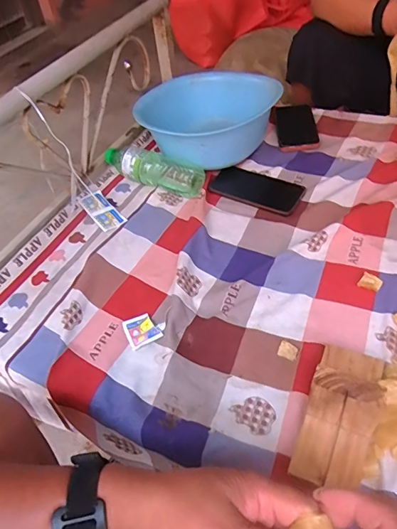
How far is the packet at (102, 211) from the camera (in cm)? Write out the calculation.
Edge pixels: (84, 193), (117, 228)
Actual size ≈ 8.8 cm
Size in the image = √((117 − 84)² + (228 − 193)²) = 48 px
Focal length ≈ 410 px
Depth = focal length × actual size / size in the image = 410 × 8.8 / 48 = 75.2 cm
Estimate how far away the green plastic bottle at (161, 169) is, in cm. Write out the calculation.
Edge pixels: (105, 154), (203, 185)
Actual size ≈ 20.0 cm
Size in the image = √((203 − 105)² + (185 − 154)²) = 103 px
Depth = focal length × actual size / size in the image = 410 × 20.0 / 103 = 79.6 cm
